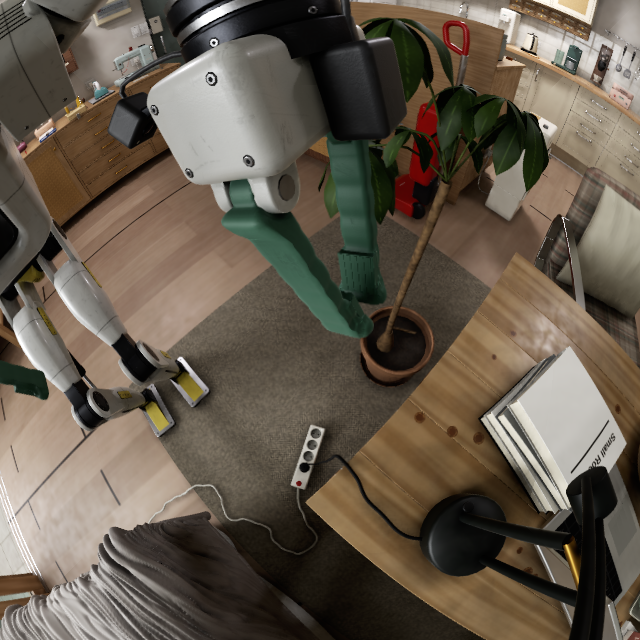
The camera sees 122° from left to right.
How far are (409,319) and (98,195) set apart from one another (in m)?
2.717

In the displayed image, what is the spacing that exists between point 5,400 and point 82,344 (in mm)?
852

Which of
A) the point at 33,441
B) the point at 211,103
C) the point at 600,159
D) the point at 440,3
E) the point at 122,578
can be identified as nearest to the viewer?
the point at 211,103

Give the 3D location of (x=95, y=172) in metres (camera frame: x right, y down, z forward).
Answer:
(-1.789, -1.175, 1.710)

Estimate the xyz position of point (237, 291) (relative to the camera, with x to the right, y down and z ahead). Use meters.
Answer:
(-0.395, -0.136, 1.393)

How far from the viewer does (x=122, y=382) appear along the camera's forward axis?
1.189 metres

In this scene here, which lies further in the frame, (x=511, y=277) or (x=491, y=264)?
(x=491, y=264)

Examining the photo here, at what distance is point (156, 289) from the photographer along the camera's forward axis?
56.38 inches

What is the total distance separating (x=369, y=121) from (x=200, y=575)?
0.888 m

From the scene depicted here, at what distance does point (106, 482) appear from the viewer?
960mm

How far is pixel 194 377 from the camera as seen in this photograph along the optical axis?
1.165 metres

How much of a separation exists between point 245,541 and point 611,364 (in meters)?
1.219

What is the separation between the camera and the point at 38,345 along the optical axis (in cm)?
52.1

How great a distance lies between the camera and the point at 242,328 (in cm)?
129.2

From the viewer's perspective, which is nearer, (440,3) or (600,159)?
(600,159)

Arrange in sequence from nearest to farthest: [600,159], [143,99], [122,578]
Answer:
1. [143,99]
2. [122,578]
3. [600,159]

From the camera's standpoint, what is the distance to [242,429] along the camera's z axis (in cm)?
108.3

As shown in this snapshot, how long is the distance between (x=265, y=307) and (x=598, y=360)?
123.1 centimetres

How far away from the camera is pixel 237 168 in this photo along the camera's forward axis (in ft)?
0.264

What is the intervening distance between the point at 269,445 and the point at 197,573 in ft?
1.875

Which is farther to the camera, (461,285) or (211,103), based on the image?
(461,285)

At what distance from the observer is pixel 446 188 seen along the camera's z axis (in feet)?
1.436

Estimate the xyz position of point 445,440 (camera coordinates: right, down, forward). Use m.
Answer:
(0.172, 0.165, 0.363)
